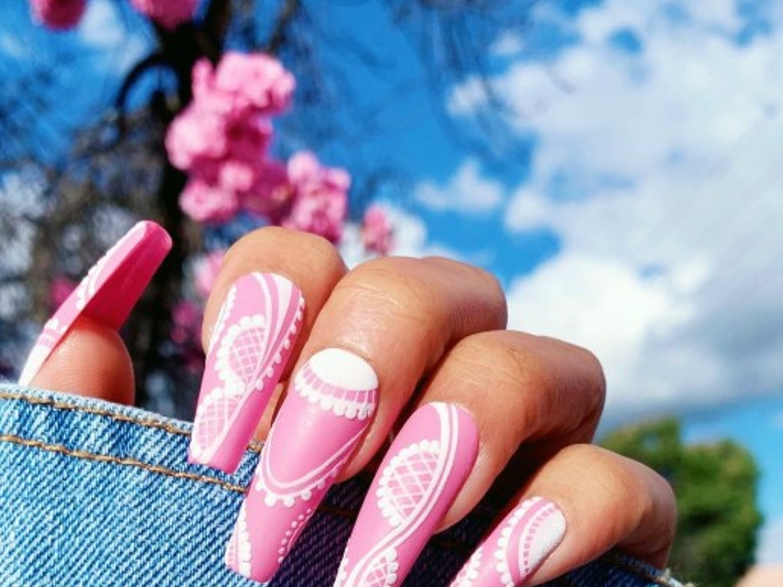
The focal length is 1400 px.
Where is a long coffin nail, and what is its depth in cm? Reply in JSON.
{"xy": [303, 458], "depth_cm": 18.2}
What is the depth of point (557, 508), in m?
0.188
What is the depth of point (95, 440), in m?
0.184
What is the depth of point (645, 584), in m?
0.204
